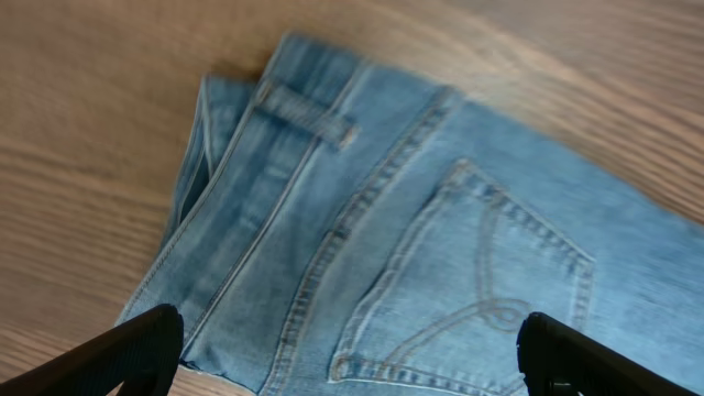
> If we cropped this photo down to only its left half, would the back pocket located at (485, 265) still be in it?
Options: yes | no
no
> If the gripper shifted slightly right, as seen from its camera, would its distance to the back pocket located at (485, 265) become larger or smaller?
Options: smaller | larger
smaller
